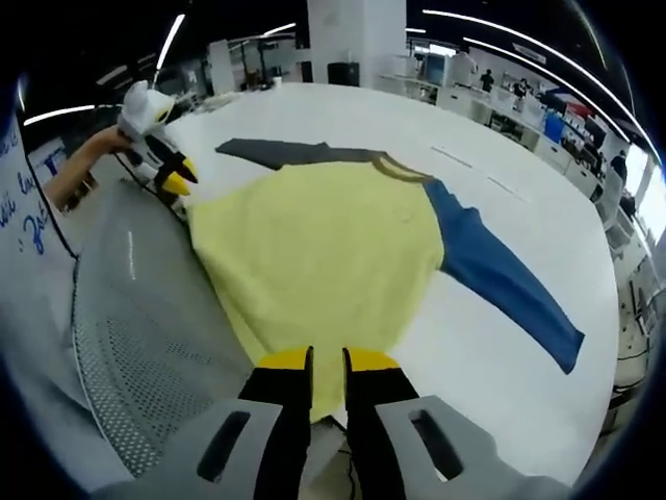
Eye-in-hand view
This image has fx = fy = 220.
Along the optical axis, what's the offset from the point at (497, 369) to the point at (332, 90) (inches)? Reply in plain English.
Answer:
Close to 34.5 inches.
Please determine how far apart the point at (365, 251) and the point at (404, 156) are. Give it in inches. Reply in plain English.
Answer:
~12.2 inches
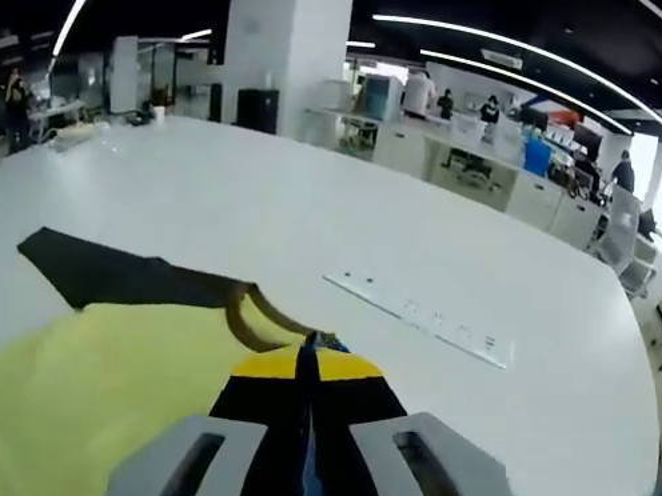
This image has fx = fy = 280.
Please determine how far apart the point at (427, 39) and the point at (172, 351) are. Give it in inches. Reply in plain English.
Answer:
~270.3 inches
